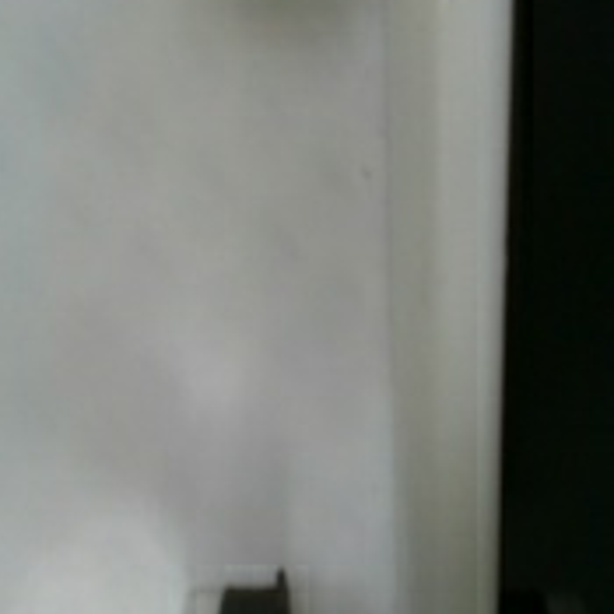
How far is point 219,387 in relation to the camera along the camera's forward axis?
3.26 inches

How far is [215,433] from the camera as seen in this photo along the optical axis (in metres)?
0.084

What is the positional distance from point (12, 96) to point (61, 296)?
0.021 metres

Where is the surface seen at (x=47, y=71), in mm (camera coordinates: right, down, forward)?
(-33, -17, 74)

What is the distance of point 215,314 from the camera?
81 millimetres

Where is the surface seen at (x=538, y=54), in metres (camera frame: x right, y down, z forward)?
(0.026, -0.016, 0.062)

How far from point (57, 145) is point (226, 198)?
21 mm

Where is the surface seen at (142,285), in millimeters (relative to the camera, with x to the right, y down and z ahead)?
(-21, -2, 74)

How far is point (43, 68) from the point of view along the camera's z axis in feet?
0.242

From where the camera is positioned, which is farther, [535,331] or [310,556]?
[310,556]

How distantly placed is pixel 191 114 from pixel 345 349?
1.13 inches

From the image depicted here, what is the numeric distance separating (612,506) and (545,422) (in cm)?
1.2

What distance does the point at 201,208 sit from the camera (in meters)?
0.079

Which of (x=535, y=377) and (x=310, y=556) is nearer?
(x=535, y=377)

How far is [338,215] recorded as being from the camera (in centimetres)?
7.7

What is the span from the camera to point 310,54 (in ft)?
0.252

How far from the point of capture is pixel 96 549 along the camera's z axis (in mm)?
85

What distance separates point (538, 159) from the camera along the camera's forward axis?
6.4cm

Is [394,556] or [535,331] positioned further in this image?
[394,556]

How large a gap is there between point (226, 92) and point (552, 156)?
0.042 m
